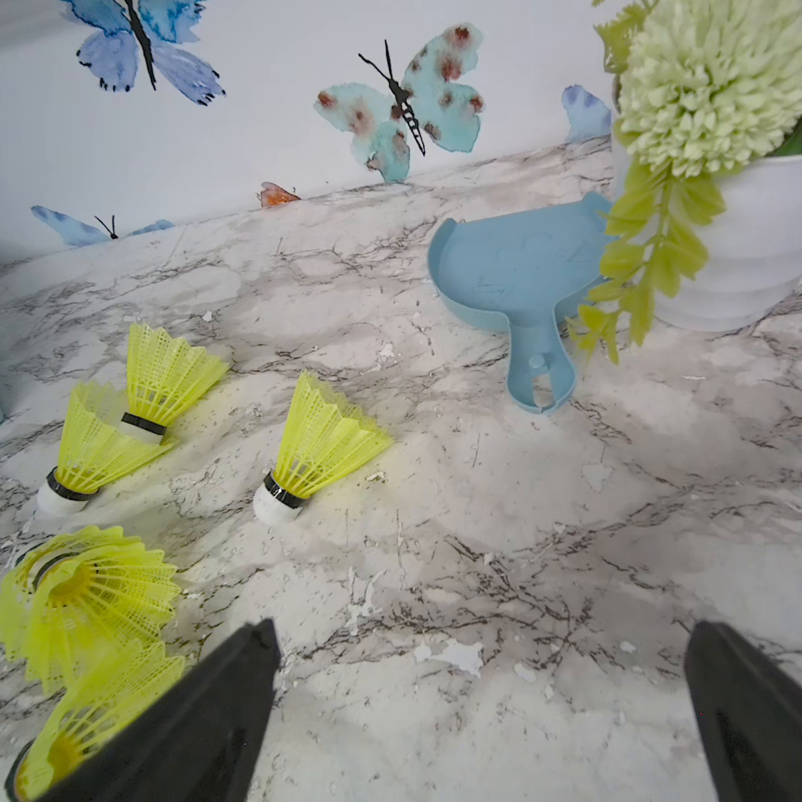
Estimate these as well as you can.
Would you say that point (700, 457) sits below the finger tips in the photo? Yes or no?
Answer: No
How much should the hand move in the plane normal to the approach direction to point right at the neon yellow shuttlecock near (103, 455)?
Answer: Left 22.6 centimetres and down 6.4 centimetres
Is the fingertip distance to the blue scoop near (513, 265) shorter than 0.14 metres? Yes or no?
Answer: No
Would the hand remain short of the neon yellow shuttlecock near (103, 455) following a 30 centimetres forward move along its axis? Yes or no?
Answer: No
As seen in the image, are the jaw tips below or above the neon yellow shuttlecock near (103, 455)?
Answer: Below
